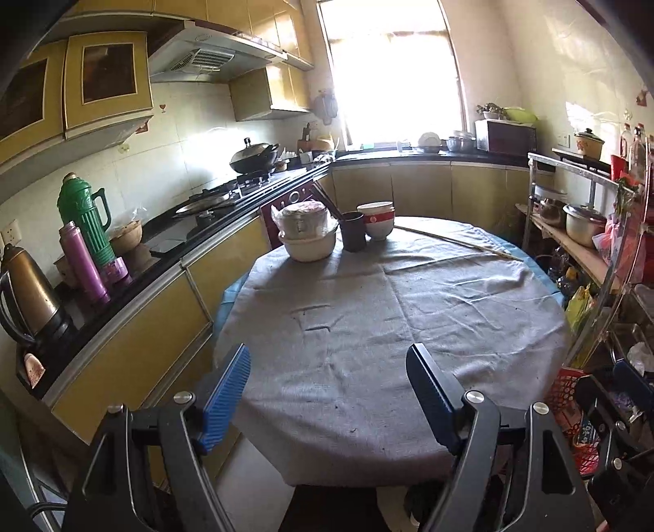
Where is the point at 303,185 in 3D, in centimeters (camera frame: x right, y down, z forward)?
(-12.6, -52.7, 131.6)

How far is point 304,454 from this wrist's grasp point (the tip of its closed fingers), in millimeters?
263

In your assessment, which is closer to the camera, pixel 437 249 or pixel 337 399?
pixel 337 399

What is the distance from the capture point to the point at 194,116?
112.7 cm

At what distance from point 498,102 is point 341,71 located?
1456 millimetres

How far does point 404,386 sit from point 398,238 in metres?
0.548

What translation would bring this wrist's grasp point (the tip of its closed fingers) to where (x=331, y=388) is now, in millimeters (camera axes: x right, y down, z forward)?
(9, 134, 240)

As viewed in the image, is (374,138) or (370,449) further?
(374,138)

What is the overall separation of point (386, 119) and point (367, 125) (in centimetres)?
19.2

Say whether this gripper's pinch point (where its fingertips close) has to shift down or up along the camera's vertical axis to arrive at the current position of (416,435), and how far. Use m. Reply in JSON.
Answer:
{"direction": "down", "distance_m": 0.173}

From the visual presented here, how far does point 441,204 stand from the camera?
1.592 metres

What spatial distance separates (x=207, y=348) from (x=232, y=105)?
1.679 meters

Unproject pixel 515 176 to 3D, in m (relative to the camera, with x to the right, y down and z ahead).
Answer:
(1.313, -0.728, 1.264)

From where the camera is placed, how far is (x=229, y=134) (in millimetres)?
1456

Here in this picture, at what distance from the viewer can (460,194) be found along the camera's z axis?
1.503 meters

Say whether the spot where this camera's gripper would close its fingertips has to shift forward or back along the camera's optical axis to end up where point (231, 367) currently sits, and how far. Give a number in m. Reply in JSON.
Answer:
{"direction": "back", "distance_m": 0.032}

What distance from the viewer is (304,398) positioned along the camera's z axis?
36.0 centimetres

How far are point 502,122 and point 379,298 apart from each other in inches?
71.55

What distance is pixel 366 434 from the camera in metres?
0.293

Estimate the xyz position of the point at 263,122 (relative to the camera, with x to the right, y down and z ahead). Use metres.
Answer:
(-0.536, -1.364, 1.800)

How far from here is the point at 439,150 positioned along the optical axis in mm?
1550

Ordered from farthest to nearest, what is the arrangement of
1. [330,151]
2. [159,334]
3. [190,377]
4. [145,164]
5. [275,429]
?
[330,151] → [145,164] → [190,377] → [159,334] → [275,429]

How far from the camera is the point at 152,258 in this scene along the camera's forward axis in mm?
572

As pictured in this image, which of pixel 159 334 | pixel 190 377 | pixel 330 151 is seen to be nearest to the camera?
pixel 159 334

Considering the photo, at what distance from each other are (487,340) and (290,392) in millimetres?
358

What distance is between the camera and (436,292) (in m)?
0.525

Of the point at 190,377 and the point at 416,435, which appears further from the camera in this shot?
the point at 190,377
